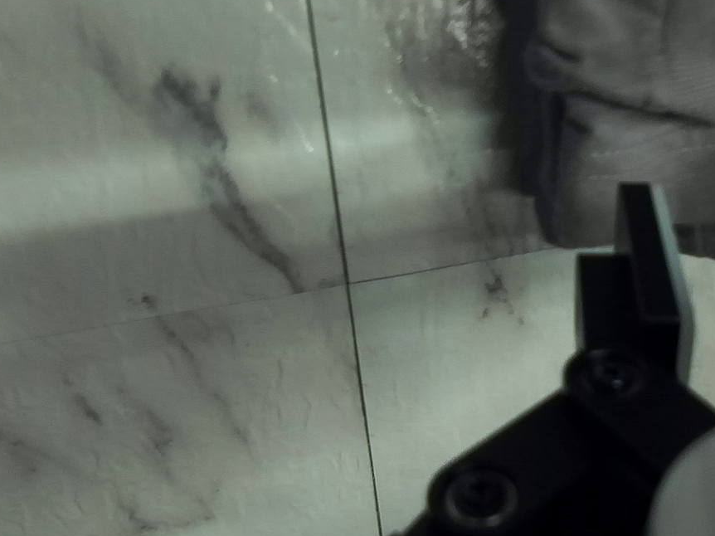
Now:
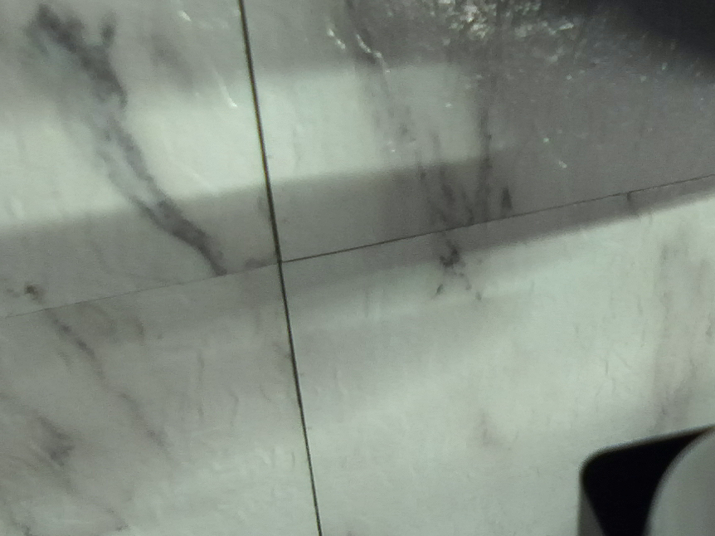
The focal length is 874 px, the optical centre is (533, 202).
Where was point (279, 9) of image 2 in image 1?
[347, 72]
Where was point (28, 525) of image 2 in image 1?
[133, 509]
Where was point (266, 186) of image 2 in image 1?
[336, 217]
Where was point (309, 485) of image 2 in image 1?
[371, 490]
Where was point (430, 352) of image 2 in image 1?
[477, 370]
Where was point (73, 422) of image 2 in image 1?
[173, 417]
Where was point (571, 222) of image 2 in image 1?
hidden
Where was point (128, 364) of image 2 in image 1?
[220, 368]
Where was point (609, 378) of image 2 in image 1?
hidden
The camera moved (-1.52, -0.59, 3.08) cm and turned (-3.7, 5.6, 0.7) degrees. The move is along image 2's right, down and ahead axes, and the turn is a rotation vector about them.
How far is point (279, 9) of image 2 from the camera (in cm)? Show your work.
Match in image 1: (347, 72)
Lens distortion: small
Without the rotation = (347, 72) rotated by (3.7, -5.6, -0.7) degrees = (251, 12)
Disparity in x = 251 - 279 = -28 px
Pixels from centre = 251 - 533 = -282 px
Depth = (focal length · move right - pixels from centre · move ahead) / disparity = (874 · (-1.52) - (-282) · 3.08) / (-28) = (-1328.48 - (-868.56)) / (-28) = -459.92 / (-28) = 16.4 cm
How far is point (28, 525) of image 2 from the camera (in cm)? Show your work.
Match in image 1: (133, 509)
Lens distortion: small
Without the rotation = (133, 509) rotated by (3.7, -5.6, -0.7) degrees = (38, 466)
Disparity in y = 466 - 525 = -59 px
Pixels from centre = 466 - 202 = 264 px
Depth = (focal length · move down - pixels from centre · move ahead) / disparity = (874 · (-0.59) - 264 · 3.08) / (-59) = (-515.66 - 813.12) / (-59) = -1328.78 / (-59) = 22.5 cm
